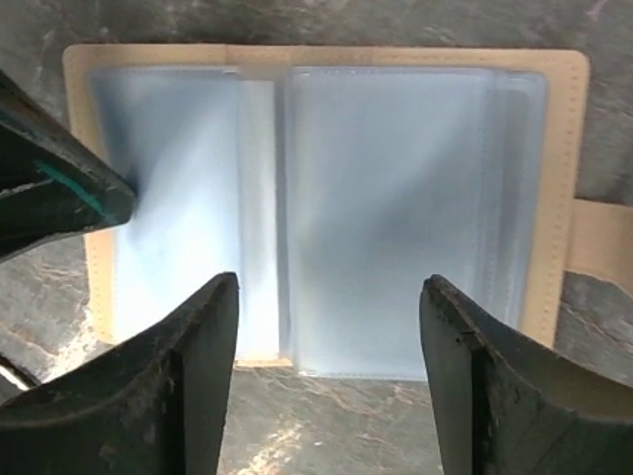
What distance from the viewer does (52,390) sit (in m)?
0.082

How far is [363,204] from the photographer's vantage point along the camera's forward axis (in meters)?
0.174

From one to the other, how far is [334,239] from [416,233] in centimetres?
2.6

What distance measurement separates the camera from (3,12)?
0.619 ft

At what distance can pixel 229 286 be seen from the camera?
14.3cm

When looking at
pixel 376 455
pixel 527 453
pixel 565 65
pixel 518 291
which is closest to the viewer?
pixel 527 453

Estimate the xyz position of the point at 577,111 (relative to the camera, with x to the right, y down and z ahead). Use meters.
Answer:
(0.072, -0.035, 0.154)

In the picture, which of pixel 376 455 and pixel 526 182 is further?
pixel 376 455

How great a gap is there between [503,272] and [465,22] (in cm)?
7.3

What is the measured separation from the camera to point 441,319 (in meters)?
0.122

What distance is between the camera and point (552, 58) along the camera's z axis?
0.499ft

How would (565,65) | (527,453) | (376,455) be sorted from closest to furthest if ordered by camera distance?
1. (527,453)
2. (565,65)
3. (376,455)

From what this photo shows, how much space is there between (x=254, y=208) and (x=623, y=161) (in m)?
0.109

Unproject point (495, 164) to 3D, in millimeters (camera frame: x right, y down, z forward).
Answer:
(51, -21, 164)

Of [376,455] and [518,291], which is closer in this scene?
[518,291]

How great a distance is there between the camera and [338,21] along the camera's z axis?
0.539ft

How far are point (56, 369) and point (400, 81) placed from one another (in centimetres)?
17.1

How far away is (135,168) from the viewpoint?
0.187 metres

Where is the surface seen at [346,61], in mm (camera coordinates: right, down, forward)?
(9, -51, 166)

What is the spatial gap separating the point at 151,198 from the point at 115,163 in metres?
0.016

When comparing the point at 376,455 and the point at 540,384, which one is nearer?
the point at 540,384

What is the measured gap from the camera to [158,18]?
0.177m
